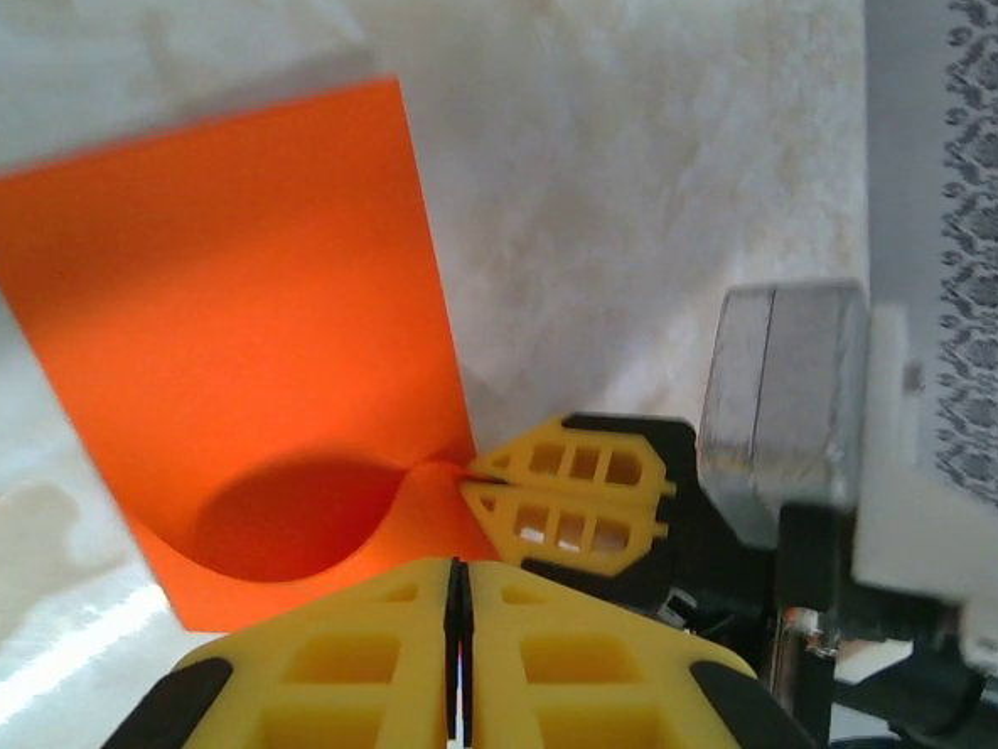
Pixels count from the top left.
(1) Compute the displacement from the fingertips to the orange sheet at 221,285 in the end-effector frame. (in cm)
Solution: Left by 5 centimetres, up by 2 centimetres, forward by 7 centimetres
